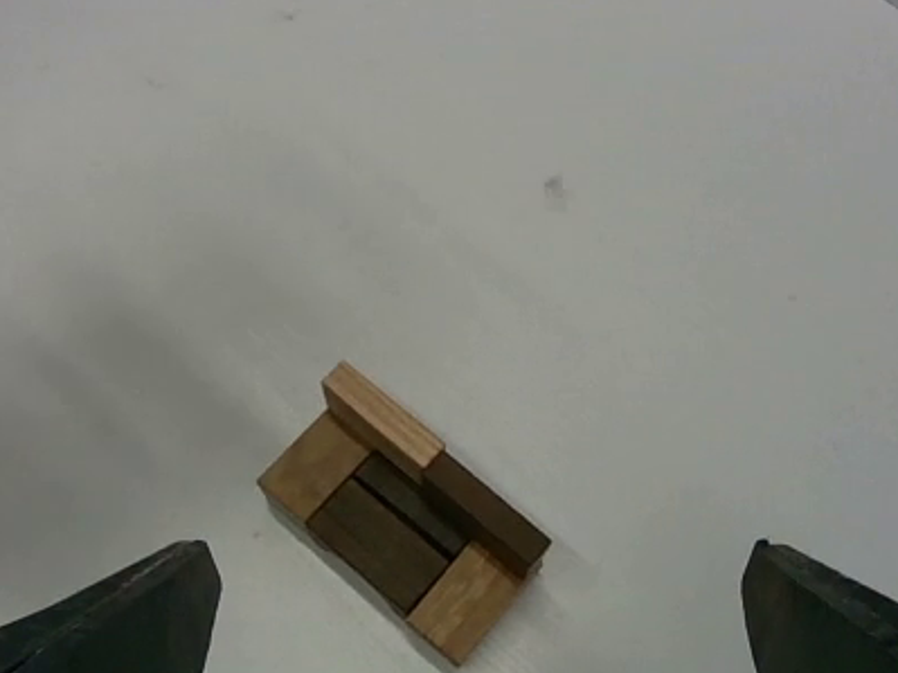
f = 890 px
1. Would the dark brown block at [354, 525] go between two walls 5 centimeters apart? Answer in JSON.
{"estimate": true}
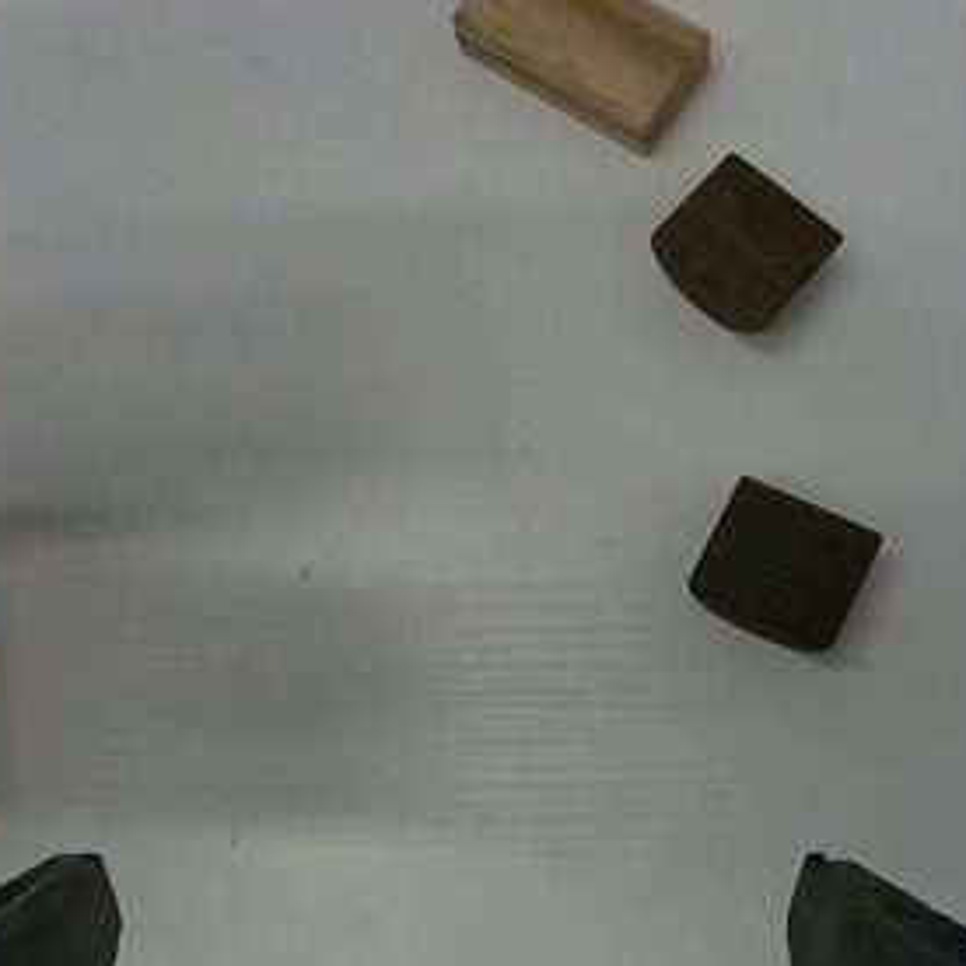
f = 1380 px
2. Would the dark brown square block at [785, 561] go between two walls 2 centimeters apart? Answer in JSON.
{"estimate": false}
